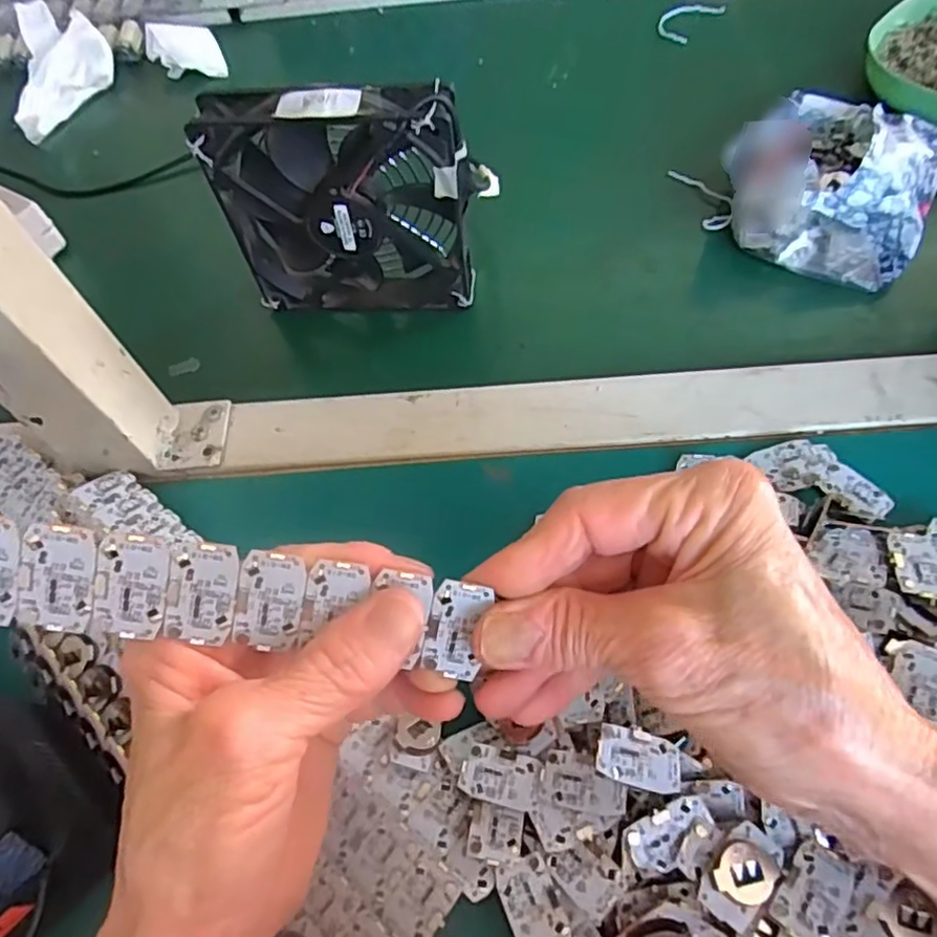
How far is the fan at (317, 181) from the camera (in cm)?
34.1
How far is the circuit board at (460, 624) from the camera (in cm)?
19.3
